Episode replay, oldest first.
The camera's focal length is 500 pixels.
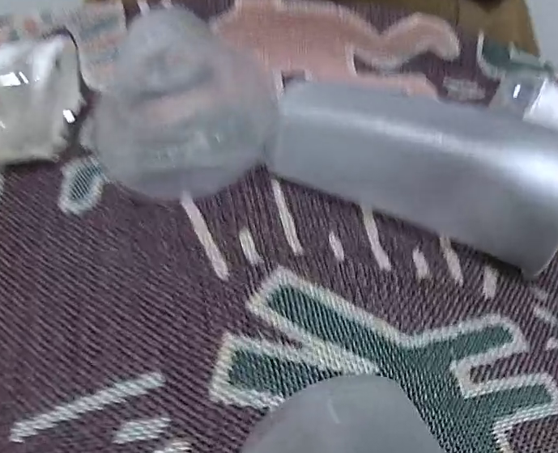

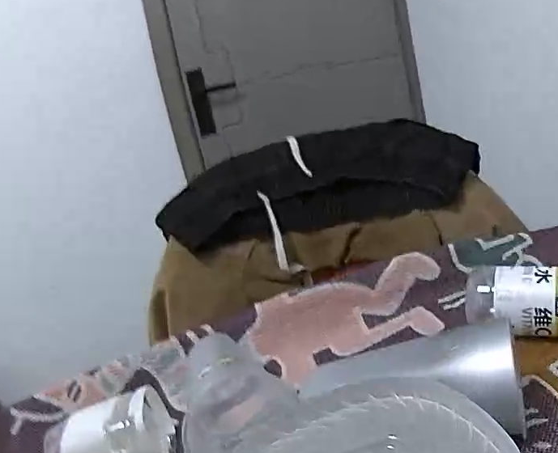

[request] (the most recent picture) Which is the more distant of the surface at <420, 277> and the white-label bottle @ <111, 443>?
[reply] the surface at <420, 277>
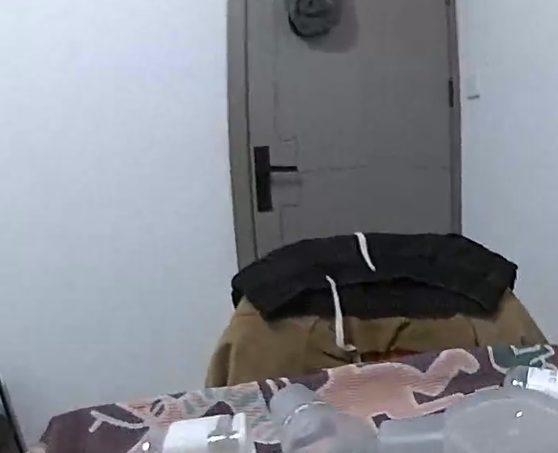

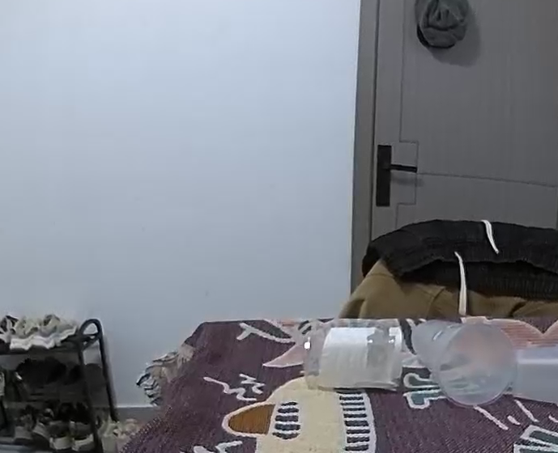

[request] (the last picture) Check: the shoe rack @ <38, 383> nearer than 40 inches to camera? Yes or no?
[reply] no
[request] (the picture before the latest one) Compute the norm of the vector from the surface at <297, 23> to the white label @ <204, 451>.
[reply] 64.2 inches
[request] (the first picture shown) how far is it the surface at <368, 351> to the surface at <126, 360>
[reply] 4.0 inches
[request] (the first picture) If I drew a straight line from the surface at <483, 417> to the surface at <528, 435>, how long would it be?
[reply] 0.9 inches
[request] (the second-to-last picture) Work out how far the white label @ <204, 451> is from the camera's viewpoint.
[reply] 16.4 inches
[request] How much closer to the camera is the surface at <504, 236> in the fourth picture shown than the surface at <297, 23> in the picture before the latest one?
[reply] 32.9 inches
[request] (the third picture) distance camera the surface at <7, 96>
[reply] 64.4 inches
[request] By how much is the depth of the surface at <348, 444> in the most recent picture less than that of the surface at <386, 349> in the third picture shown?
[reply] 16.9 inches
